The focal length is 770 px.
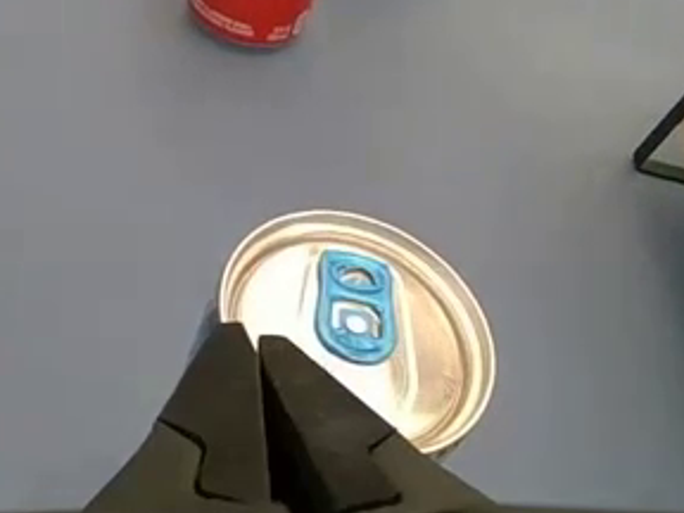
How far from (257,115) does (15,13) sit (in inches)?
5.31

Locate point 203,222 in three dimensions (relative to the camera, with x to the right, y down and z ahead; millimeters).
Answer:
(-59, -15, 323)

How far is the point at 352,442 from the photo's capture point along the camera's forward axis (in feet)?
0.244

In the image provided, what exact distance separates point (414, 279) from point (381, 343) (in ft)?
0.064

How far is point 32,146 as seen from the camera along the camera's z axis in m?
0.317

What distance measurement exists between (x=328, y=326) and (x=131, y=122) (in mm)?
233

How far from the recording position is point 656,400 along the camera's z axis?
348mm

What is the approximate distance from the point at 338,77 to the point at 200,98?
8.1 cm

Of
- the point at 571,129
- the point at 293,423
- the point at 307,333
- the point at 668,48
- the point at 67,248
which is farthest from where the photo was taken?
the point at 668,48

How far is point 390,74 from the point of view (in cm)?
43.0

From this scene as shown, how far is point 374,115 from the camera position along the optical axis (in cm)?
40.4

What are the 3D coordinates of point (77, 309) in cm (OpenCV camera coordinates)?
(-9.8, 2.0, 27.6)

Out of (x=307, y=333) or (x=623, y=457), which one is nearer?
(x=307, y=333)

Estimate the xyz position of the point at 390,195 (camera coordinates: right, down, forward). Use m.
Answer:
(0.021, -0.028, 0.371)

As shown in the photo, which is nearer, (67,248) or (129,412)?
(129,412)

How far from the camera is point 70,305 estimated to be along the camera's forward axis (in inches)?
10.88

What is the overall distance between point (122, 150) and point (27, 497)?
16.1 cm

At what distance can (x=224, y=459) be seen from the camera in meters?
0.068

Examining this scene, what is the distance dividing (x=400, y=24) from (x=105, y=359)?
0.285 m

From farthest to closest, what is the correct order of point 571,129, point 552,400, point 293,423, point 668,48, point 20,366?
point 668,48 → point 571,129 → point 552,400 → point 20,366 → point 293,423

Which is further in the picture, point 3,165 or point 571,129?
point 571,129

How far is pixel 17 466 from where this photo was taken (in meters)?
0.233

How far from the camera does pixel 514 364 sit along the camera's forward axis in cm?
33.4
